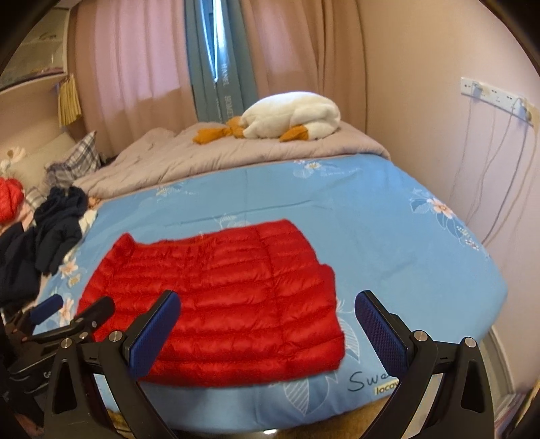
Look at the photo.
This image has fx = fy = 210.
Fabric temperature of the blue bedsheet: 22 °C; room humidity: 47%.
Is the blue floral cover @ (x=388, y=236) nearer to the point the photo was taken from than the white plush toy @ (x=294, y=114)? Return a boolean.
true
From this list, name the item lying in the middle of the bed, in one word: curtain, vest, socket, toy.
Vest
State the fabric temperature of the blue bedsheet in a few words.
It is 22 °C.
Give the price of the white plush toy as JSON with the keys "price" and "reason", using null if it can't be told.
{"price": null, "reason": "The photo doesn't show what the plush toy cost."}
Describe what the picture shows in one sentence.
A red quilted vest lies on a bed with a blue floral sheet, with a white plush toy near the curtains behind it and black gripper parts at the lower edges.
